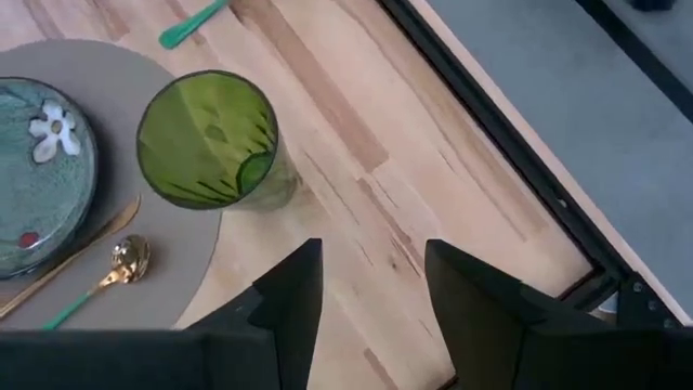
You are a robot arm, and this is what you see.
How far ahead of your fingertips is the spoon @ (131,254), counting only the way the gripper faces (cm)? about 20.7cm
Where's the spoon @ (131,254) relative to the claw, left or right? left
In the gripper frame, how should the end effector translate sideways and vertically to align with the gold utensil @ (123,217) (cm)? left: 24.8cm / down: 9.7cm
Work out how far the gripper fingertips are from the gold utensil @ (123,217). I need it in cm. about 36.2cm
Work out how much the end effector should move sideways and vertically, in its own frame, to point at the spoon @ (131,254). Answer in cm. left: 22.2cm / down: 11.9cm
